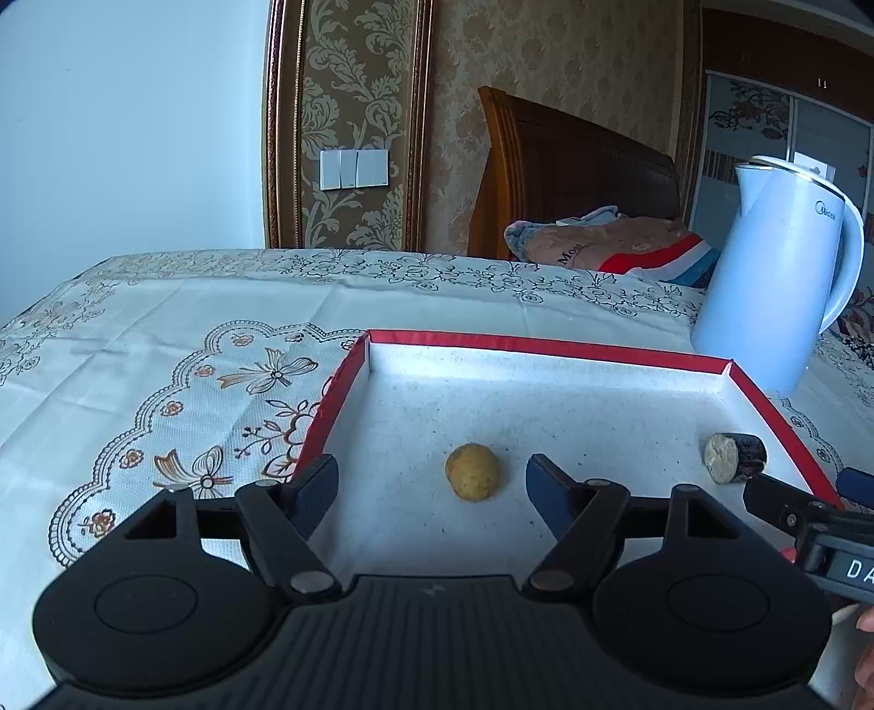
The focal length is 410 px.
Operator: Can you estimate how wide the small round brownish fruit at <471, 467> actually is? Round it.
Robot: ~0.03 metres
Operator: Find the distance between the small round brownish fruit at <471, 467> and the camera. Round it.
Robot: ~0.20 metres
